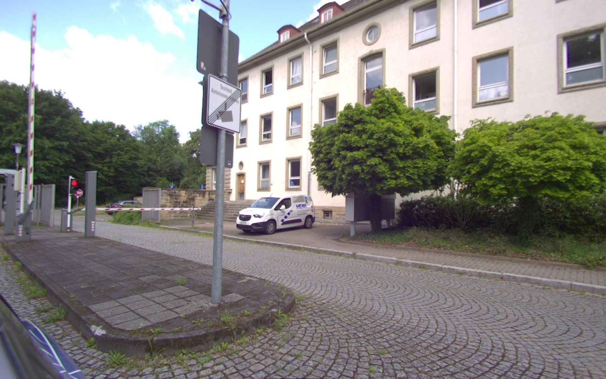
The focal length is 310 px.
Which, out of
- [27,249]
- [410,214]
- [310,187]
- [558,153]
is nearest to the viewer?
[558,153]

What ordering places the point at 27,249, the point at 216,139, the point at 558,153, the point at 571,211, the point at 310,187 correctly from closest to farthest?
the point at 558,153 < the point at 27,249 < the point at 571,211 < the point at 310,187 < the point at 216,139

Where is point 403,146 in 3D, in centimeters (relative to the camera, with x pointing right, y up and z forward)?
(335, 130, 1007)

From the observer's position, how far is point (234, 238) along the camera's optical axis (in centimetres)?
1388

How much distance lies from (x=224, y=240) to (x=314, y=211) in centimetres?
504

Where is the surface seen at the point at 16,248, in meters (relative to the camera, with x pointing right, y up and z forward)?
(-7.37, -1.52, 8.24)

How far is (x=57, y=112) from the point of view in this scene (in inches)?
2073

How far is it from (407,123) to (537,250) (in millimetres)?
5135

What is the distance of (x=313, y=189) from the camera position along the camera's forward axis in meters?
20.1

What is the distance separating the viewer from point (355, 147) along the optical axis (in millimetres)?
11049

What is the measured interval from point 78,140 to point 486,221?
6433cm

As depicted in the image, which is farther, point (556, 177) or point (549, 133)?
point (549, 133)

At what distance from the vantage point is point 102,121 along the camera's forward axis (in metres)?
64.1

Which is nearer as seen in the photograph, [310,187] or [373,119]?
[373,119]

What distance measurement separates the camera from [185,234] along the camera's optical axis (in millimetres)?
15608

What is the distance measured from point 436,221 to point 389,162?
4957 millimetres

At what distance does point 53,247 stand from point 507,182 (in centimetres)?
1207

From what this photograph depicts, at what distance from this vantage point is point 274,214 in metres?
14.5

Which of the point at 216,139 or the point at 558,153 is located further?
the point at 216,139

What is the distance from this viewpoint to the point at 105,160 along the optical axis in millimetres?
59869

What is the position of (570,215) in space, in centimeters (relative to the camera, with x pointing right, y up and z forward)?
(907, -87, 1051)

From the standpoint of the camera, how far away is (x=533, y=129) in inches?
332

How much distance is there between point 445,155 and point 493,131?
79.2 inches
